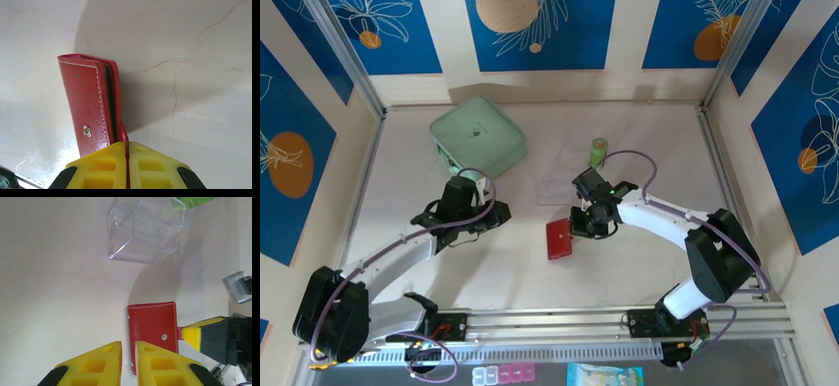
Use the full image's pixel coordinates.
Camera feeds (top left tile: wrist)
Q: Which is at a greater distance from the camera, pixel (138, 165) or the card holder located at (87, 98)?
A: the card holder located at (87, 98)
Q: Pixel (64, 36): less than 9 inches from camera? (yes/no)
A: yes
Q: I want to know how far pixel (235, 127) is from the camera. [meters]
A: 0.108 meters
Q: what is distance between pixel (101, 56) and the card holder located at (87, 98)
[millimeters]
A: 47 millimeters
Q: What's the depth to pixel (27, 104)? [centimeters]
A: 19.9 centimeters
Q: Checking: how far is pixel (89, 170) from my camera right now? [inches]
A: 2.4 inches
